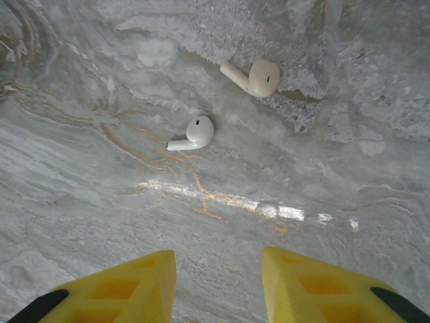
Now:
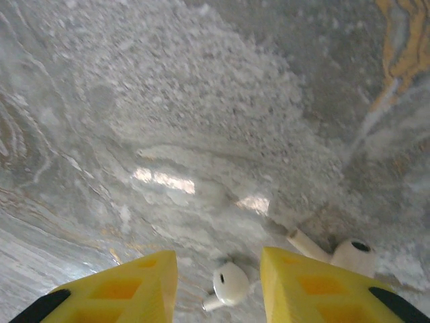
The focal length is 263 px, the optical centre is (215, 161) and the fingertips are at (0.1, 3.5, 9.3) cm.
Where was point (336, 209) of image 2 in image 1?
[250, 41]
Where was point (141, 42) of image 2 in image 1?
out of view
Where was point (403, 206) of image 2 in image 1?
[291, 27]
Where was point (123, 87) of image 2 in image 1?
out of view
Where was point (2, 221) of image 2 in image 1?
[21, 119]
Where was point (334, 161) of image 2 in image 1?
[242, 1]
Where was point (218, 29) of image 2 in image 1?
out of view
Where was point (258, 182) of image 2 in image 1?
[197, 31]
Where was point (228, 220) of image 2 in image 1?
[181, 70]
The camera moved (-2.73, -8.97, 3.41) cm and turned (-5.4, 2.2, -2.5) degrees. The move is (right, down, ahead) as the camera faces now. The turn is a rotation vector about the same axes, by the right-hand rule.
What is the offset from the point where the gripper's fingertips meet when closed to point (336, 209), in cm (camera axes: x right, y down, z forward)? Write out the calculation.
Same point in image 1: (250, 41)
Lens distortion: small
Without the rotation = (250, 41) rotated by (5.4, -2.2, 2.5) degrees = (247, 12)
Parallax in y = 12 - 209 = -197 px
Pixels from centre = 12 - 161 = -149 px
Depth = (focal length * move down - pixels from centre * move ahead) / parallax = (263 * (-8.97) - (-149) * 3.41) / (-197) = (-2359.11 - (-508.09)) / (-197) = -1851.02 / (-197) = 9.4 cm
Right of the camera = (x - centre x) * depth / focal length = (336 - 215) * 9.4 / 263 = 4.3 cm
Down from the camera = (y - centre y) * depth / focal length = (209 - 161) * 9.4 / 263 = 1.7 cm
From the fingertips = (right, down, depth) - fingertips = (4.3, 1.7, 9.4) - (0.1, 3.5, 9.3) = (4.2, -1.8, 0.1) cm
Between the fingers? maybe
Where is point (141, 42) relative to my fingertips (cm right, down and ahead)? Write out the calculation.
Same point in image 1: out of view, so can't triangulate
Estimated depth ~ 8.7 cm
Right of the camera = (x - centre x) * depth / focal length = (141 - 215) * 8.7 / 263 = -2.4 cm
Down from the camera = (y - centre y) * depth / focal length = (42 - 161) * 8.7 / 263 = -3.9 cm
From the fingertips = (right, down, depth) - fingertips = (-2.4, -3.9, 8.7) - (0.1, 3.5, 9.3) = (-2.5, -7.4, -0.6) cm
Between the fingers? no
